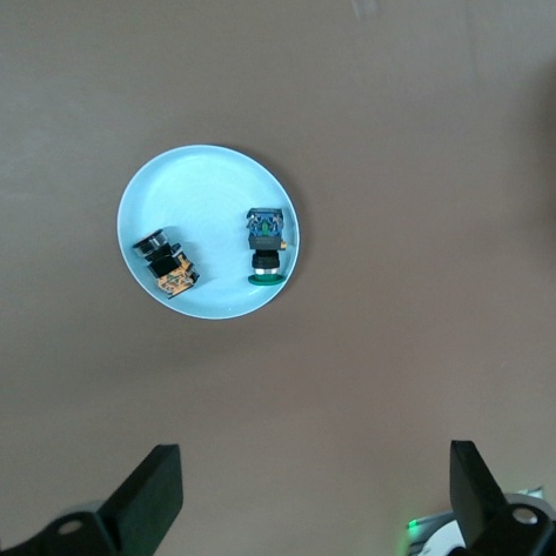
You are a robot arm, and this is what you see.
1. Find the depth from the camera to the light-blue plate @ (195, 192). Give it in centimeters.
47.1 centimeters.
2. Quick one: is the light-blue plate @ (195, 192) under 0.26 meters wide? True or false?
True.
